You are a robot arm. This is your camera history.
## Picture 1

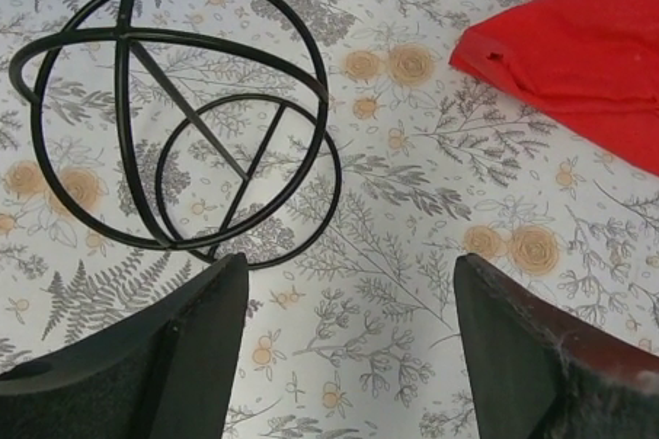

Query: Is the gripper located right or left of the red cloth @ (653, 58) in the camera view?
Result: Left
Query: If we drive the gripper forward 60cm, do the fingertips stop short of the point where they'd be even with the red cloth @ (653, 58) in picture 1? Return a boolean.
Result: False
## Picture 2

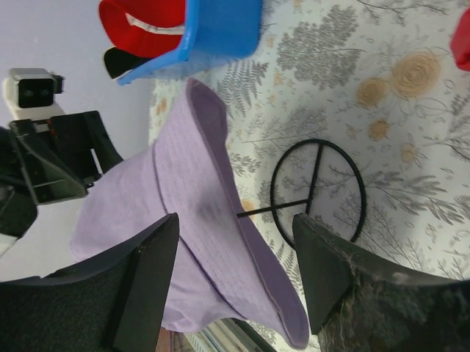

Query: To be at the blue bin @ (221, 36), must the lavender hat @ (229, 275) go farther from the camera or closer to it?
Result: Farther
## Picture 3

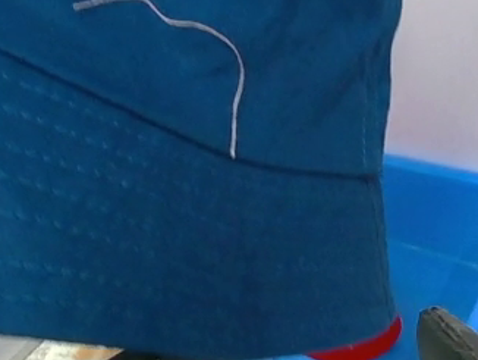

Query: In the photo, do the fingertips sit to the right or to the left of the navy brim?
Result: Right
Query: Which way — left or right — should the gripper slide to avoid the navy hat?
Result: Right
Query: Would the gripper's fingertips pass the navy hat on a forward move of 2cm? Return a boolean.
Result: True
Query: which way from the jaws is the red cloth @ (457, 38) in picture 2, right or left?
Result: Right
